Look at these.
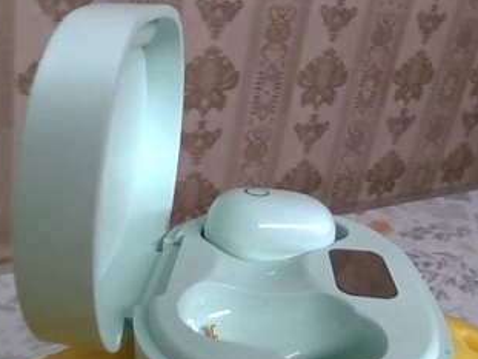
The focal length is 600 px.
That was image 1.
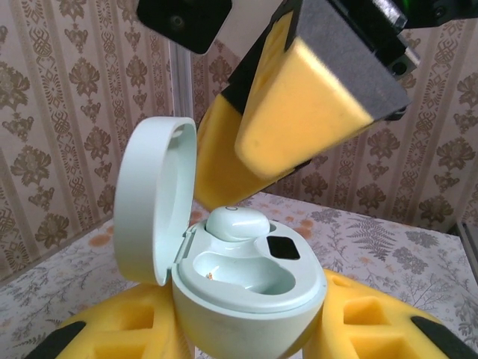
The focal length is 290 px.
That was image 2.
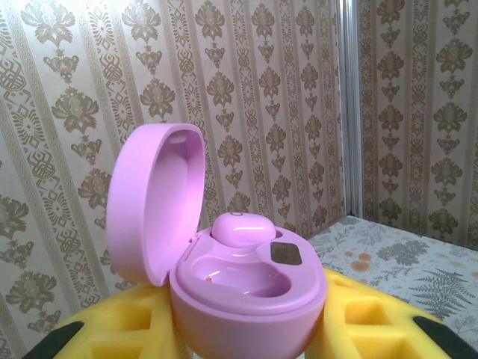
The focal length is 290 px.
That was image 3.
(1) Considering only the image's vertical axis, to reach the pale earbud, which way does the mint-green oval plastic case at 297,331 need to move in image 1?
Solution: Up.
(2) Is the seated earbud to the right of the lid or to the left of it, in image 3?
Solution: Right.
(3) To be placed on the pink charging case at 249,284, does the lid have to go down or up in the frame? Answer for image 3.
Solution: Down.
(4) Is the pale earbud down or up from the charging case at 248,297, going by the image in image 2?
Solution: Up.
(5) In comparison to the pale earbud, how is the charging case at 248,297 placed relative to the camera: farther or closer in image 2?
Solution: Closer.
